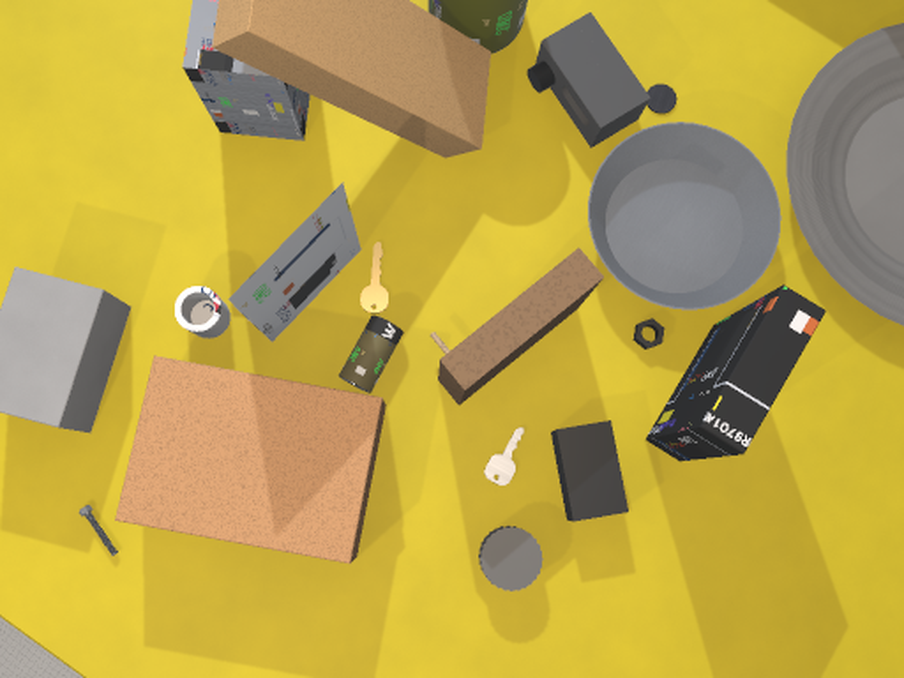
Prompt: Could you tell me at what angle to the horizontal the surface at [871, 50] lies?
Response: ~21 deg.

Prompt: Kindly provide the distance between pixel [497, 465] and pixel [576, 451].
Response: ~59 mm.

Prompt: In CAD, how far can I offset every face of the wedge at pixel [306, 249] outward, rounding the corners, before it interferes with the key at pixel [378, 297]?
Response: ~9 mm.

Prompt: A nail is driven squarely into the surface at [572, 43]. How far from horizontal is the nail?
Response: ~90 deg.

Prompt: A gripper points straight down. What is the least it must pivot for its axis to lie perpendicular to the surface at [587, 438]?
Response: ~0 deg.

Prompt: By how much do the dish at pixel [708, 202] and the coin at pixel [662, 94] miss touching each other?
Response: ~31 mm.

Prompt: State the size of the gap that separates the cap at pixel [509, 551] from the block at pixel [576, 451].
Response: ~27 mm.

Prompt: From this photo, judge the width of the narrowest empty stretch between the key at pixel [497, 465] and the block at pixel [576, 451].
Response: ~20 mm.

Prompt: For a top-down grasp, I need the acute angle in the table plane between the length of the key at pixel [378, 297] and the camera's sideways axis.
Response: ~86 deg.

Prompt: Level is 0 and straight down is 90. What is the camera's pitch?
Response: ~81 deg.

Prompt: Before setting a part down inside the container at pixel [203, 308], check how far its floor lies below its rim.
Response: ~26 mm.

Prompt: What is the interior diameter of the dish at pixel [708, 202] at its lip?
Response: ~136 mm.

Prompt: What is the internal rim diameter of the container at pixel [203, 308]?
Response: ~23 mm.

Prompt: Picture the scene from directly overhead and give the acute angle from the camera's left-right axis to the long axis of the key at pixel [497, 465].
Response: ~61 deg.

